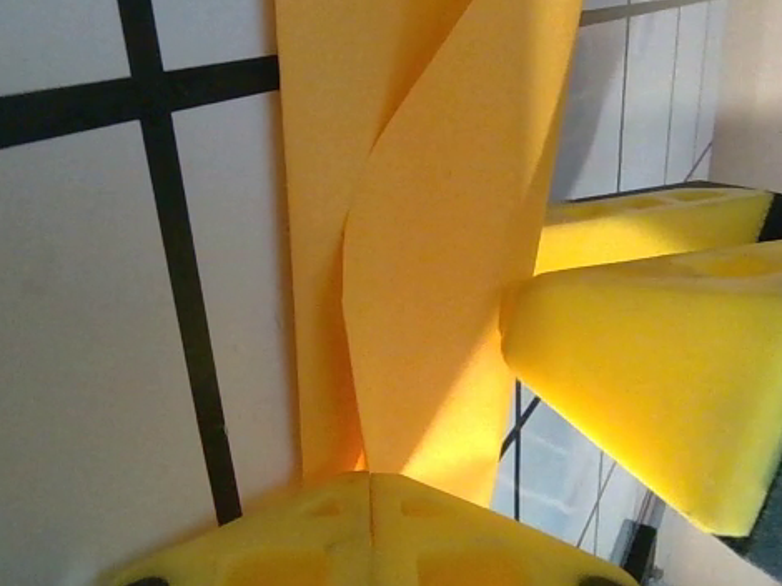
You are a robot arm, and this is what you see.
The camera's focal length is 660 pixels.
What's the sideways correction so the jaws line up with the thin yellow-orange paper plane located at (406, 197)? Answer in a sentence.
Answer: The left/right displacement of the thin yellow-orange paper plane located at (406, 197) relative to the tool tip is 0.6 centimeters right.
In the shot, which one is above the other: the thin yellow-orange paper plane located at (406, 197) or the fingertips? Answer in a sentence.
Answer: In the shot, the thin yellow-orange paper plane located at (406, 197) is above the fingertips.
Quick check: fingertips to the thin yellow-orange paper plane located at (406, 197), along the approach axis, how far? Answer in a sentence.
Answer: Along where the gripper points, the separation between its tips and the thin yellow-orange paper plane located at (406, 197) is 2.3 centimeters.
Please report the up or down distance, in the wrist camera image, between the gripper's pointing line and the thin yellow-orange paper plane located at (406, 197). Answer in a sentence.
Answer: The gripper's vertical error to the thin yellow-orange paper plane located at (406, 197), expressed in its own frame, is 3.8 centimeters up.
